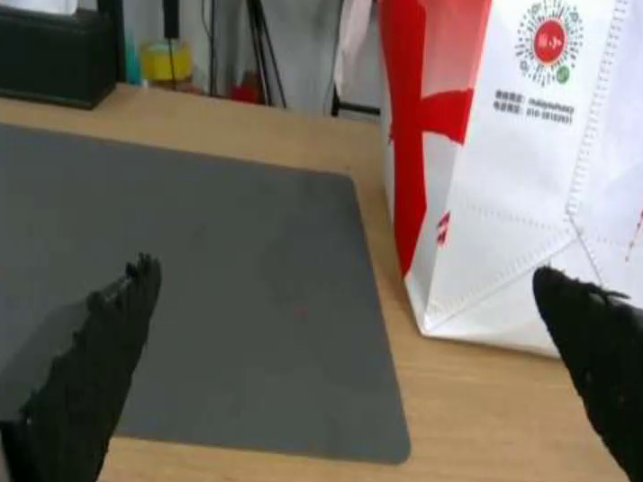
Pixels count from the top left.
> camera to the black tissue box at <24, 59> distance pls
0.637 meters
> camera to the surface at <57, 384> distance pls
0.077 meters
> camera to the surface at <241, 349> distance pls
0.361 meters
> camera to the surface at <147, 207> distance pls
0.490 meters
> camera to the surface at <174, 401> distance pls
0.314 meters
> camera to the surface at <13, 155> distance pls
0.525 meters
